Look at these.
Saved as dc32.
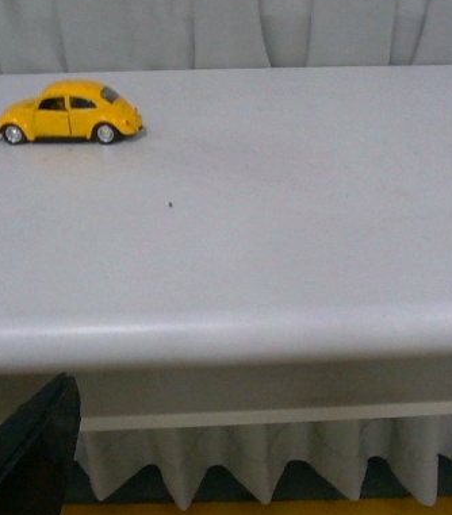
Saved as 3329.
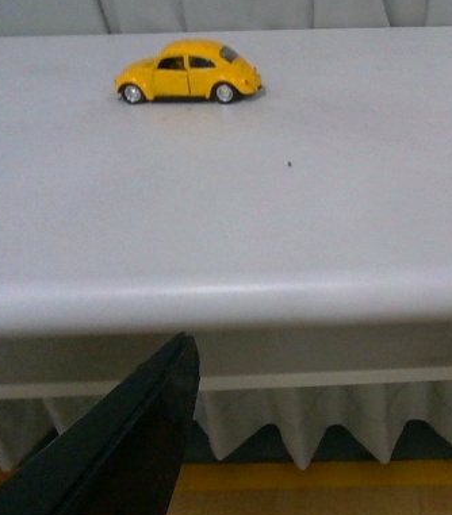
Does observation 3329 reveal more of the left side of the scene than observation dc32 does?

Yes.

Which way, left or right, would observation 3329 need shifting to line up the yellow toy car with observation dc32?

Left.

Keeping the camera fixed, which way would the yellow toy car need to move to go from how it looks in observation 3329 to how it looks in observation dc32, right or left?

Left.

